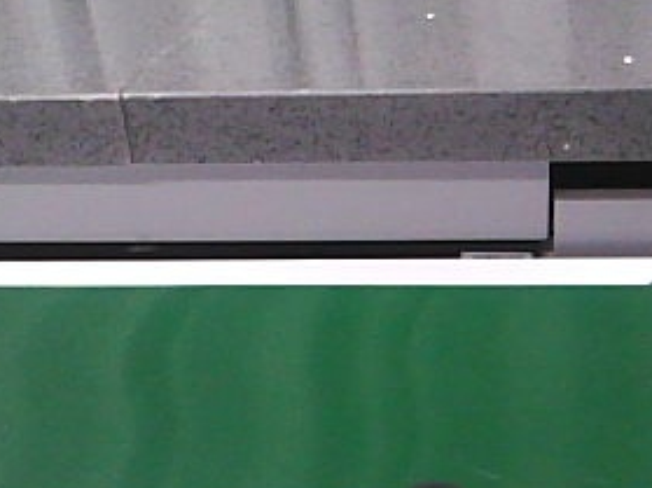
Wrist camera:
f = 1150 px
The camera sees the green conveyor belt at 258,402 at a depth of 371 mm.
The segment joining point 573,138 and point 274,442 has a length of 292 mm.
Depth comparison of point 274,442 and point 330,80: the farther is point 330,80.
The distance between the lens and point 304,330 is 413 mm.
